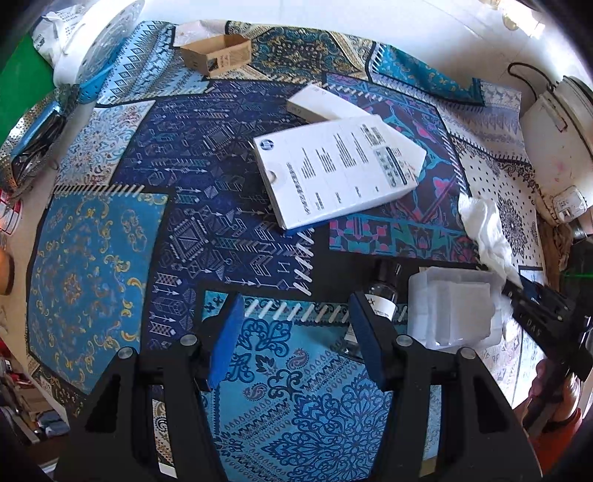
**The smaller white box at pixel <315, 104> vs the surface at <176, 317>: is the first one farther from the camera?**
Yes

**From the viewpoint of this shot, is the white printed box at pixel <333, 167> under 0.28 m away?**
Yes

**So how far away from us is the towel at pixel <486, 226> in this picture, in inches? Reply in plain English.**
The towel at pixel <486, 226> is at a depth of 7.9 in.

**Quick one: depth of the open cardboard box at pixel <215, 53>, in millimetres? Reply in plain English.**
In this image, the depth of the open cardboard box at pixel <215, 53> is roughly 202 mm.

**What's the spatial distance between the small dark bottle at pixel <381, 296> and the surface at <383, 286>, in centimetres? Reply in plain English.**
Taking depth into account, the small dark bottle at pixel <381, 296> and the surface at <383, 286> are 0.8 cm apart.

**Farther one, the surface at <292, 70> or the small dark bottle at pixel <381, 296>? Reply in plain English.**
Depth comparison of the surface at <292, 70> and the small dark bottle at pixel <381, 296>: the farther is the surface at <292, 70>.

